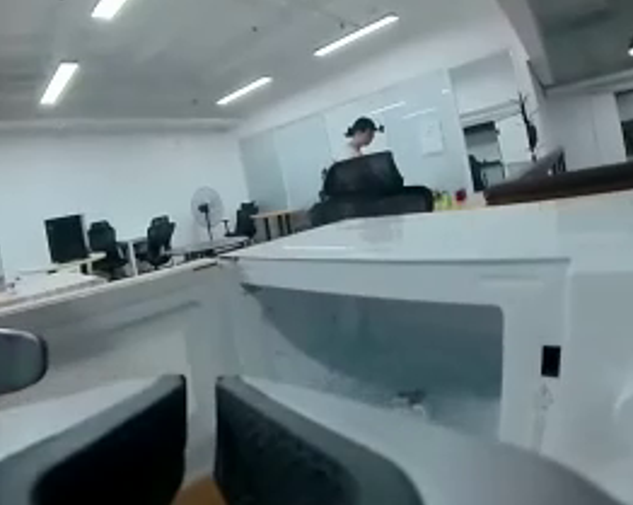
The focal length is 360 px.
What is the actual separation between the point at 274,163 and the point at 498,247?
529.9 centimetres

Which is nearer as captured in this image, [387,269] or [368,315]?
[387,269]

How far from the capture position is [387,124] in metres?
4.625

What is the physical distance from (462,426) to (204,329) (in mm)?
307

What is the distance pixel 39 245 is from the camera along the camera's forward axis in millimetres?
3521

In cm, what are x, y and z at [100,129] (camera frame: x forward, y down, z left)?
(419.4, -168.9, 291.5)

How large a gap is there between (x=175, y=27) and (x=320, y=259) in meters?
4.069

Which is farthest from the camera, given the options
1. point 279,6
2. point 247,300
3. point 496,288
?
point 279,6

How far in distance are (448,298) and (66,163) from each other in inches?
196.20

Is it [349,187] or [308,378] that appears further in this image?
[349,187]

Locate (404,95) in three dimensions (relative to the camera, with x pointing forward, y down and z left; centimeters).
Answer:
(445.6, -192.1, -117.9)

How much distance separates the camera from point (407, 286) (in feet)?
0.934

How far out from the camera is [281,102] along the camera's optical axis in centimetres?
521.6

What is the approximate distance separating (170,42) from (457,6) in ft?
11.236

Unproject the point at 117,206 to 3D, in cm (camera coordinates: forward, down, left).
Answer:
(429.2, -57.5, 261.0)

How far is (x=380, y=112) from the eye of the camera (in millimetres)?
4631

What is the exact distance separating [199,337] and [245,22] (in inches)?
166.34

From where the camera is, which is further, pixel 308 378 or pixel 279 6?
pixel 279 6

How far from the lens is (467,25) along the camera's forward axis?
3.889 meters

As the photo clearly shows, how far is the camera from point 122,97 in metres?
4.353

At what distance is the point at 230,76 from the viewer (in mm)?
4814

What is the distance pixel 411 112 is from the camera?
446.6 cm

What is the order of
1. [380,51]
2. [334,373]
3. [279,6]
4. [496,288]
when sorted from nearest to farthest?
[496,288]
[334,373]
[279,6]
[380,51]
